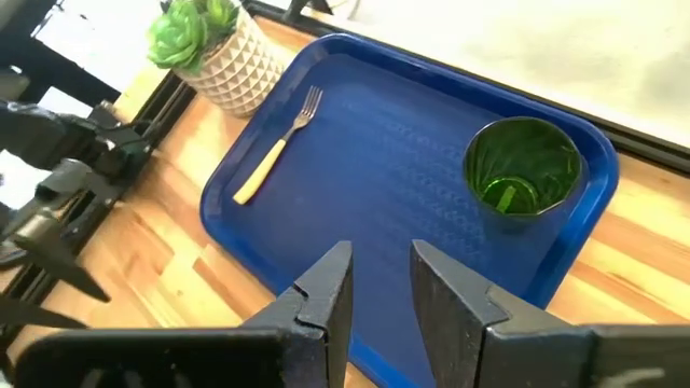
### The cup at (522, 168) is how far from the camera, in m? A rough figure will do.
The cup at (522, 168) sits about 0.36 metres away.

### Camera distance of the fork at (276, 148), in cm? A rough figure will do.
Roughly 51 centimetres.

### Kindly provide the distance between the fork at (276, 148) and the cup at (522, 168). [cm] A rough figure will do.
They're about 33 centimetres apart.

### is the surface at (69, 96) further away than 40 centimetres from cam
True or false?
true

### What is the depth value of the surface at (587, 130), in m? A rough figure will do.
Estimated at 0.37 metres.

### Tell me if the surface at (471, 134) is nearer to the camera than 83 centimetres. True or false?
true

